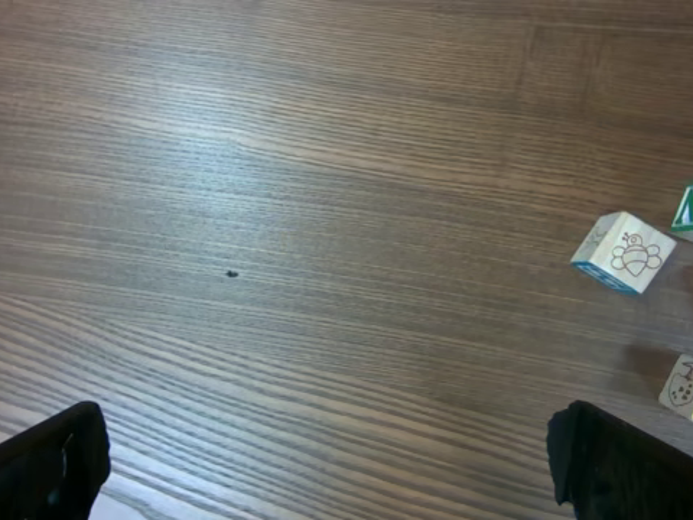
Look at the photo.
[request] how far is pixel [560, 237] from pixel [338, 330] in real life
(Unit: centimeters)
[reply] 13.6cm
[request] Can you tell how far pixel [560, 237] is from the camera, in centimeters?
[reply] 26.2cm
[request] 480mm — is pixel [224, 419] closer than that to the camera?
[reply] Yep
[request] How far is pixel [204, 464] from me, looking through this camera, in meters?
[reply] 0.290m
